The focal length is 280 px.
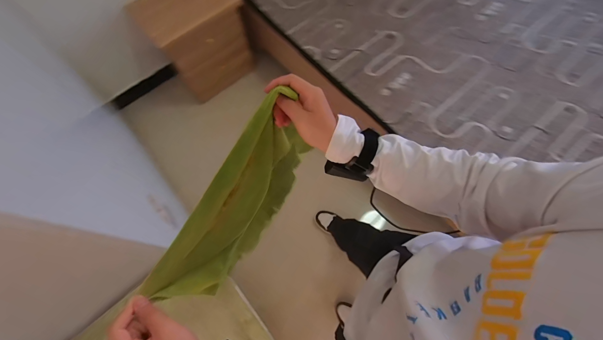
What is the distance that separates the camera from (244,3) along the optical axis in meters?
1.358

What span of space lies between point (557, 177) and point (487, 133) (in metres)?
0.953

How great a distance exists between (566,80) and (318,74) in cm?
104.5

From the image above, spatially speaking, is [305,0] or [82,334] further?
[305,0]

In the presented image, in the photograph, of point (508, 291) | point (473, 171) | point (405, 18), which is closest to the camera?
point (508, 291)

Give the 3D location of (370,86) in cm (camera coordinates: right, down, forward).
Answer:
(28.8, -34.9, 119.4)

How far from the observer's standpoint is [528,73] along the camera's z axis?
120.6 cm

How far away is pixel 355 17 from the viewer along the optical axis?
4.431 feet

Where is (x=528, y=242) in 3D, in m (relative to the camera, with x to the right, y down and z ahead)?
(0.214, 0.068, 0.268)

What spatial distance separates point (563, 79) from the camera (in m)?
1.197

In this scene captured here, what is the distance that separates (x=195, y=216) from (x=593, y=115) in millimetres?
1530

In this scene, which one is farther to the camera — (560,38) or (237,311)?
(560,38)

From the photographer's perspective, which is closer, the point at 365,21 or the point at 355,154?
the point at 355,154

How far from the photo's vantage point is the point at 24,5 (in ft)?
5.812

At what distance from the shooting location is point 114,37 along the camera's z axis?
156.5cm

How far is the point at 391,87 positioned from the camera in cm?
119.0

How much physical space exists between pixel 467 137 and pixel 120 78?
1.838m

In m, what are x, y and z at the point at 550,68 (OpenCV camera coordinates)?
(1.059, -0.431, 1.209)

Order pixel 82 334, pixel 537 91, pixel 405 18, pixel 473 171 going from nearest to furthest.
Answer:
pixel 473 171 < pixel 82 334 < pixel 537 91 < pixel 405 18

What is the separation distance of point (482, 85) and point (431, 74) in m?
0.202

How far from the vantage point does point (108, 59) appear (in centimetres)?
160.1

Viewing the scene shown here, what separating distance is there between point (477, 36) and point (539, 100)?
38.2 cm

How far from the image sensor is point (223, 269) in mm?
458
